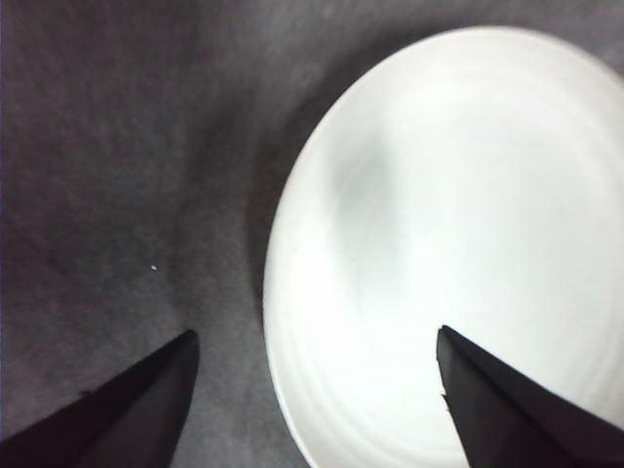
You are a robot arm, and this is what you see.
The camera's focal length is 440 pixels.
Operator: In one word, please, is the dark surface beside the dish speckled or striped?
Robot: Speckled
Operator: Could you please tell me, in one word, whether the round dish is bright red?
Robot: White
Operator: distance camera the white plate near (x=457, y=243)
Answer in mm. Just the number.
Robot: 190
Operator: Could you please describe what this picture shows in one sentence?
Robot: A smooth, round, pale dish rests on a dark, speckled surface, with two black gripper fingers reaching in from the bottom edge.
